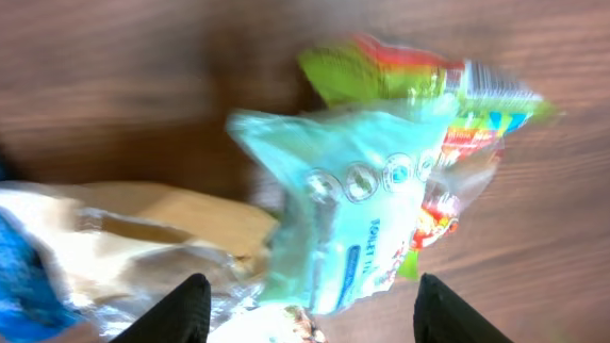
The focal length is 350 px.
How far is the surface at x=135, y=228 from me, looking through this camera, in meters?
Approximately 0.175 m.
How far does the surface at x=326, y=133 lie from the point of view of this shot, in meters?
Maybe 0.122 m.
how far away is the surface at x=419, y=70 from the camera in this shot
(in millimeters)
The surface at x=419, y=70 sits about 168 mm away.
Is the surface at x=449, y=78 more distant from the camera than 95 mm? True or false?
True
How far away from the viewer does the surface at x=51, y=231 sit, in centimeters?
The camera is 18.4 cm from the surface at x=51, y=231.
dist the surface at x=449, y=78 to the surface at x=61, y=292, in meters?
They're about 0.254 m apart.
